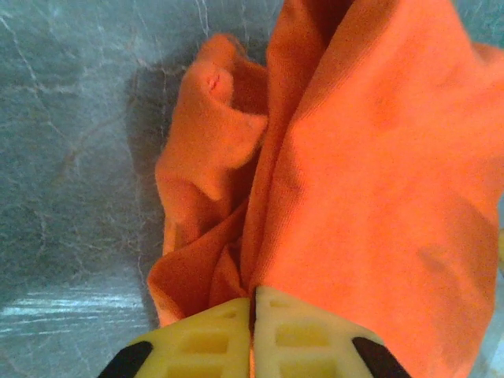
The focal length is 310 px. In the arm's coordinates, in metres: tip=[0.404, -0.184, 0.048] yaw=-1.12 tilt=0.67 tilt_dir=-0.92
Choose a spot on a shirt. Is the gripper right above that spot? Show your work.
Shirt: pixel (370, 198)
Spot straight below the gripper: (231, 286)
Offset right in the picture ≈ 0.085 m
Offset up in the picture ≈ 0.009 m
Picture right, in the arm's axes = (cos(yaw), sin(yaw)) = (cos(-1.12), sin(-1.12)) = (0.436, -0.900)
Picture up, in the arm's axes = (-sin(yaw), cos(yaw)) = (0.900, 0.436)
Move = offset right * picture right + offset up * picture up = 0.085 * (0.436, -0.900) + 0.009 * (0.900, 0.436) = (0.045, -0.073) m
Target = tip + move = (0.404, -0.184) + (0.045, -0.073) = (0.449, -0.257) m
Length of the move = sqrt(0.045^2 + (-0.073)^2) = 0.086 m
Lined up (within 0.02 m)? 0.086 >= 0.02, so no
